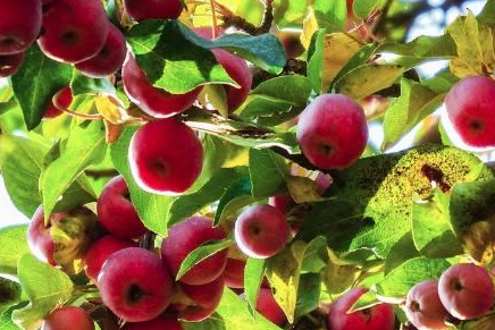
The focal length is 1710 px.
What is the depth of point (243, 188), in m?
0.74
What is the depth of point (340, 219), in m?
0.72
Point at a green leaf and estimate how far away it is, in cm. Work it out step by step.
Position in the image: (386, 197)
Endpoints: (302, 238), (472, 154)
Apparent size = √((472 - 302)² + (238 - 154)²) = 190 px
Physical size ≈ 8.0 cm
Distance = focal length · physical size / apparent size = 1710 · 8.0 / 190 = 72.0 cm
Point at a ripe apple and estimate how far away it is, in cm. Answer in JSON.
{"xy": [74, 25], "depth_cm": 63.8}
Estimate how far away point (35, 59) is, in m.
0.69
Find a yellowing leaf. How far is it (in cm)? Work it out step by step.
Position in the image: (336, 55)
Endpoints: (322, 90), (346, 33)
Apparent size = √((346 - 322)² + (90 - 33)²) = 62 px
Physical size ≈ 2.8 cm
Distance = focal length · physical size / apparent size = 1710 · 2.8 / 62 = 77.2 cm
